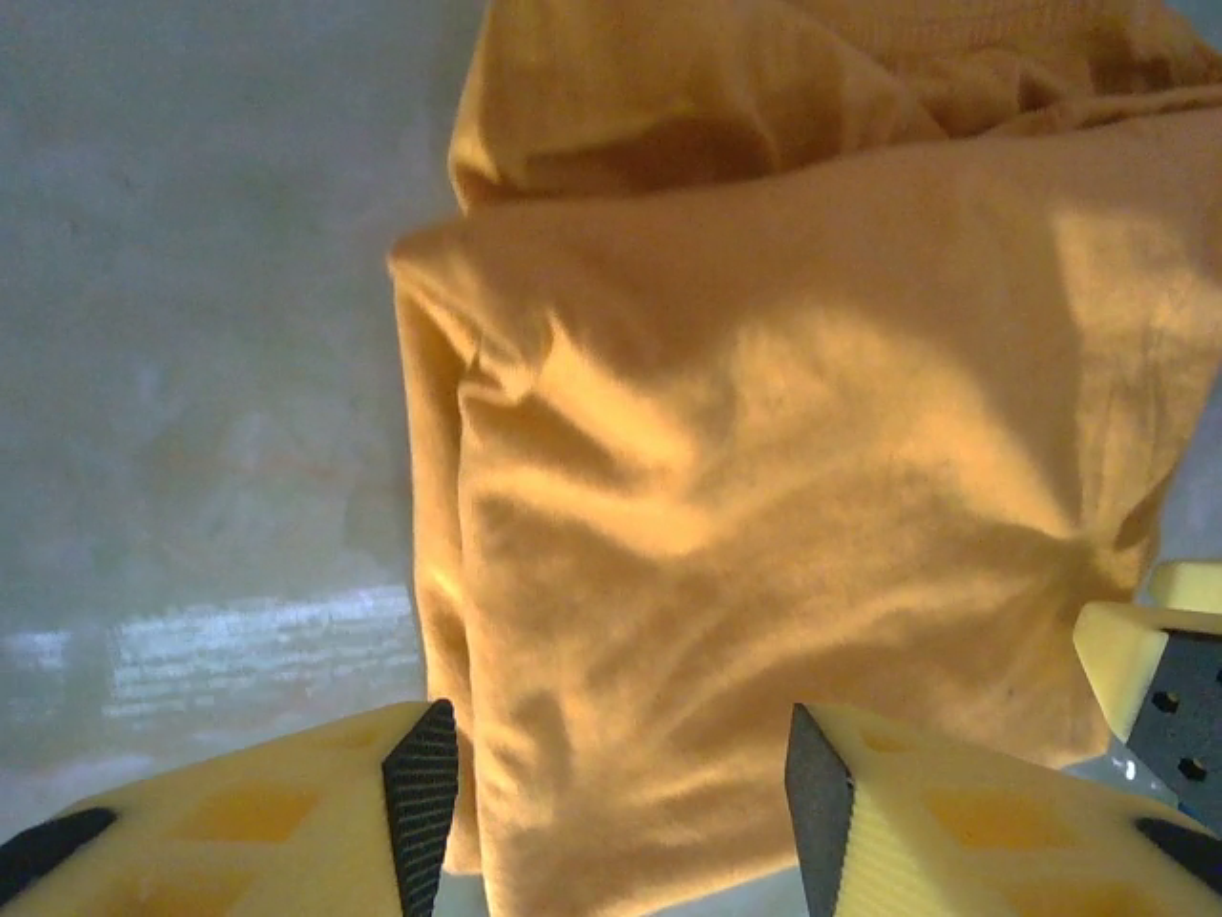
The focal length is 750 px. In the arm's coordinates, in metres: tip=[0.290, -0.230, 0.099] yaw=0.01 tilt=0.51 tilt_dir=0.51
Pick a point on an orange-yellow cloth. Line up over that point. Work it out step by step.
Orange-yellow cloth: at (795, 409)
Spot straight below the gripper: (495, 544)
Error right in the image: about 0.058 m
Error up in the image: about 0.023 m
Image right, in the arm's axes = (cos(yaw), sin(yaw)) = (cos(0.01), sin(0.01)) = (1.000, 0.010)
Image up, in the arm's axes = (-sin(yaw), cos(yaw)) = (-0.010, 1.000)
Move = error right * image right + error up * image up = 0.058 * (1.000, 0.010) + 0.023 * (-0.010, 1.000) = (0.058, 0.024) m
Target = tip + move = (0.290, -0.230) + (0.058, 0.024) = (0.348, -0.206) m
Length of the move = sqrt(0.058^2 + 0.024^2) = 0.063 m
Lined up to begin with (within 0.02 m)? 0.063 >= 0.02, so no
